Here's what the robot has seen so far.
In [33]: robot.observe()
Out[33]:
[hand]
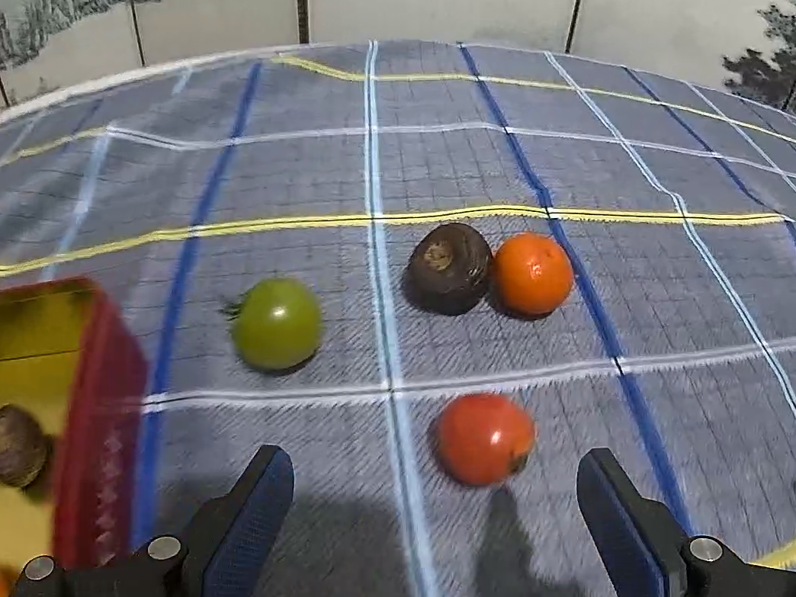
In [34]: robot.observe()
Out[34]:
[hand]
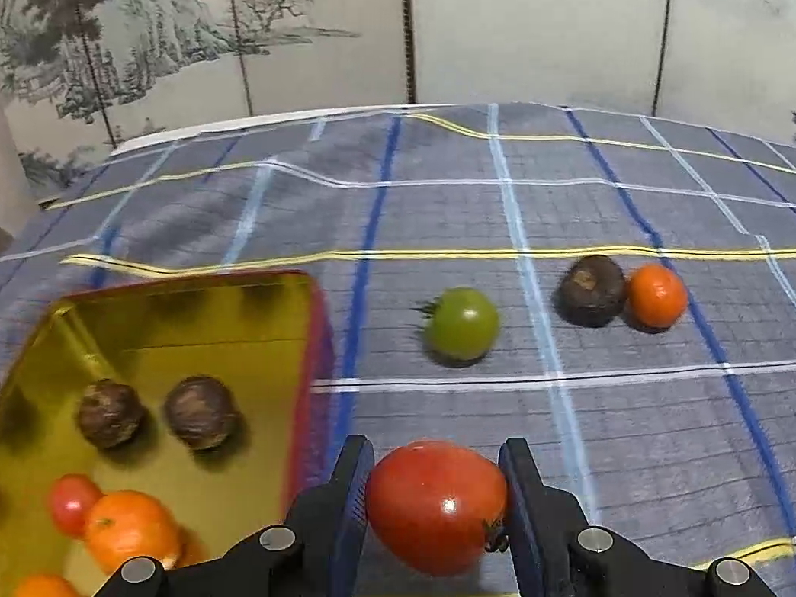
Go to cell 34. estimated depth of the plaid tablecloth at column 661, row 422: 8 inches
